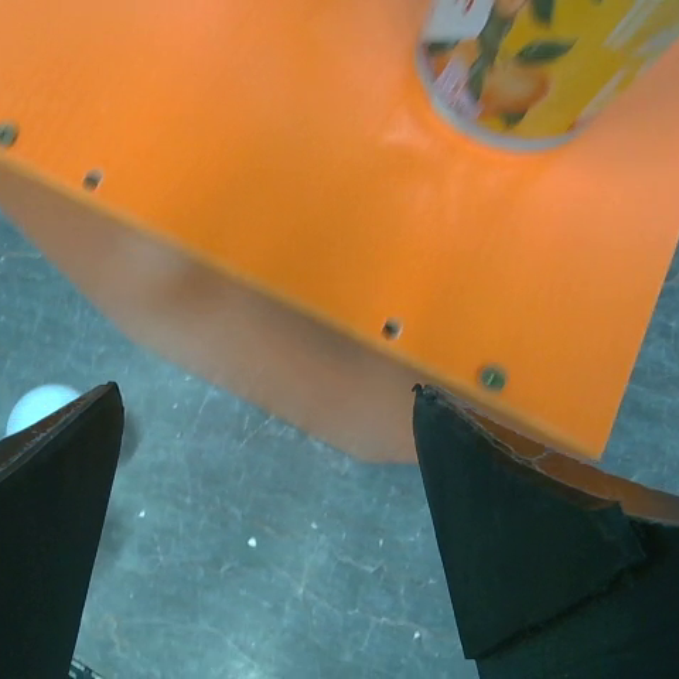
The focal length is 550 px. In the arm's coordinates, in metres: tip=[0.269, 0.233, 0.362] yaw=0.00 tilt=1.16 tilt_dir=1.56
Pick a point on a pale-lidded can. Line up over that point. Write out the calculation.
Pale-lidded can: at (519, 71)
Spot straight below the gripper: (262, 468)
Gap right in the image ≈ 0.066 m
Gap up in the image ≈ 0.082 m
Image right, in the arm's axes = (cos(yaw), sin(yaw)) = (cos(0.00), sin(0.00)) = (1.000, 0.000)
Image up, in the arm's axes = (-sin(yaw), cos(yaw)) = (0.000, 1.000)
Move = gap right * image right + gap up * image up = 0.066 * (1.000, 0.000) + 0.082 * (0.000, 1.000) = (0.066, 0.082) m
Goal = tip + move = (0.269, 0.233) + (0.066, 0.082) = (0.335, 0.315) m
Length of the move = sqrt(0.066^2 + 0.082^2) = 0.105 m
Lined up already (within 0.02 m)? 0.105 >= 0.02, so no
